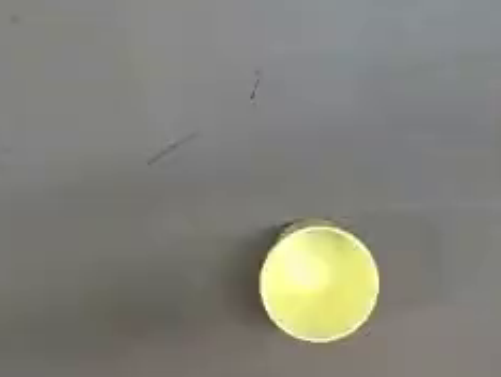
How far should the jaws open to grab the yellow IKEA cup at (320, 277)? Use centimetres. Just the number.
7.7
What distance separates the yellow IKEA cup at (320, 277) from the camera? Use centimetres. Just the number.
54.3
